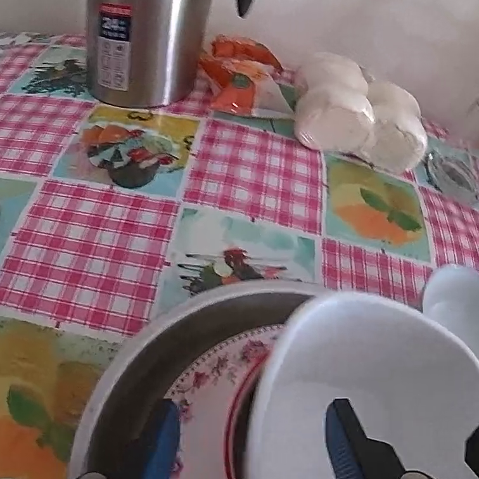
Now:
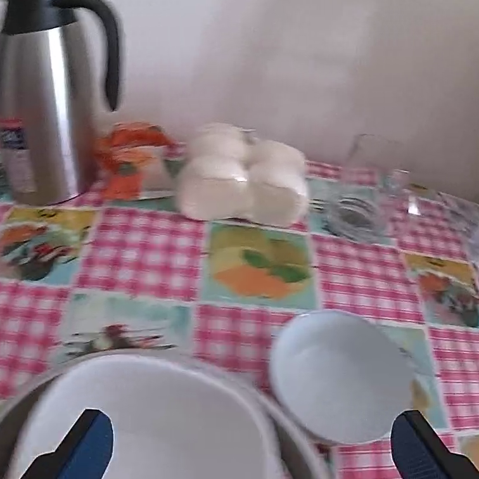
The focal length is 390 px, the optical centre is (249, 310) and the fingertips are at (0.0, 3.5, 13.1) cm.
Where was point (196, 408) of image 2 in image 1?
[427, 362]
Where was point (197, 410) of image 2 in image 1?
[427, 364]
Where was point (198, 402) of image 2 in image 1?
[432, 349]
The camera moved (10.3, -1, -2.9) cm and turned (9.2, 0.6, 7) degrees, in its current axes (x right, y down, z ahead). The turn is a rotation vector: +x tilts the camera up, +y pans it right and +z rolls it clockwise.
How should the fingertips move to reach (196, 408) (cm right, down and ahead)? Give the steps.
In image 1: (427, 362)
Lens distortion: noticeable, but triangulation still works here
With the camera's turn undone = (427, 362) rotated by (-9.2, -0.6, -7) degrees = (436, 404)
Disparity in x = 436 - 196 = 240 px
Pixels from centre = 436 - 249 = 187 px
Depth = (focal length * move right - pixels from centre * move ahead) / disparity = (390 * 10.3 - 187 * (-2.9)) / 240 = (4017 - (-542.3)) / 240 = 4559.3 / 240 = 19.0 cm
Right of the camera: about -2.6 cm
Down from the camera: about 5.0 cm
Offset = (right, down, depth) - fingertips = (-2.6, 5.0, 19.0) - (0.0, 3.5, 13.1) = (-2.6, 1.5, 5.9) cm
Between the fingers? no
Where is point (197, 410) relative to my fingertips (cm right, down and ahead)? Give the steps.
In image 1: (427, 364)
Lens distortion: noticeable, but triangulation still works here
With the camera's turn undone = (427, 364) rotated by (-9.2, -0.6, -7) degrees = (437, 406)
Disparity in x = 437 - 197 = 240 px
Pixels from centre = 437 - 249 = 188 px
Depth = (focal length * move right - pixels from centre * move ahead) / disparity = (390 * 10.3 - 188 * (-2.9)) / 240 = (4017 - (-545.2)) / 240 = 4562.2 / 240 = 19.0 cm
Right of the camera: about -2.6 cm
Down from the camera: about 5.1 cm
Offset = (right, down, depth) - fingertips = (-2.6, 5.1, 19.0) - (0.0, 3.5, 13.1) = (-2.6, 1.6, 5.9) cm
Between the fingers? no
